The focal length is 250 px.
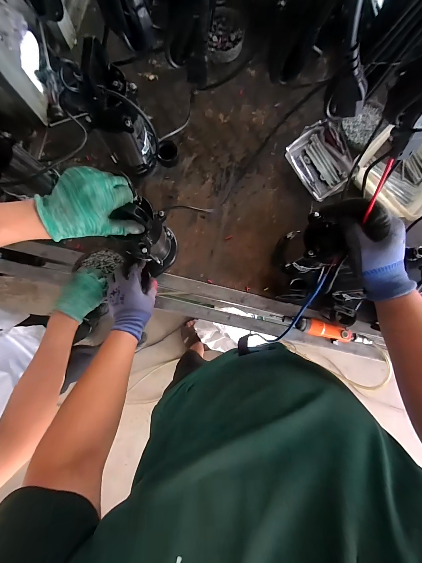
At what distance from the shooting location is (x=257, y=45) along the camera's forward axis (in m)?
0.709

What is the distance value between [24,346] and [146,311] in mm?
326

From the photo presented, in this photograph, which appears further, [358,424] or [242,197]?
[242,197]

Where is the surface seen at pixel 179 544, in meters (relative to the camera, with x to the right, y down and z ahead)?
(-0.022, 0.181, 0.173)

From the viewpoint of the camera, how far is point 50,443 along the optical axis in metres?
0.339

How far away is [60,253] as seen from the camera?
0.667m

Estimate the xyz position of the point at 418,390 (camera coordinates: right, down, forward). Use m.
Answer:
(0.280, 0.146, 0.338)

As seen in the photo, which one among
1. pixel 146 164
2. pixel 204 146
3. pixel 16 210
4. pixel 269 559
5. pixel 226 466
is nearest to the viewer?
pixel 269 559

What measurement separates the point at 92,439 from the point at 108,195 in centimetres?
34.7

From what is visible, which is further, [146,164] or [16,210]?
[146,164]

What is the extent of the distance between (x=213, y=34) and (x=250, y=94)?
193 mm

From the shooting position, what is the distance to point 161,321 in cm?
142.8

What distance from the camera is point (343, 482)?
0.217 meters

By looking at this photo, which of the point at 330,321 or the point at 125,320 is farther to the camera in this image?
the point at 330,321

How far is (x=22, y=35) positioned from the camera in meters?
0.576

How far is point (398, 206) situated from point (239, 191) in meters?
0.412

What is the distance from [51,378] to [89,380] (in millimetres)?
120

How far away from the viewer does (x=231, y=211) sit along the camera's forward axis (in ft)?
2.326

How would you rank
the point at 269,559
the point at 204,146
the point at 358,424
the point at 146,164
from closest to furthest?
the point at 269,559 < the point at 358,424 < the point at 146,164 < the point at 204,146

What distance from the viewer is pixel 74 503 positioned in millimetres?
262

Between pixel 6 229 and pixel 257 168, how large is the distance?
0.619 metres

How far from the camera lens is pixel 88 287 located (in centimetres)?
54.0

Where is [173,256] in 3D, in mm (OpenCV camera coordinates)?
(-94, -62, 623)
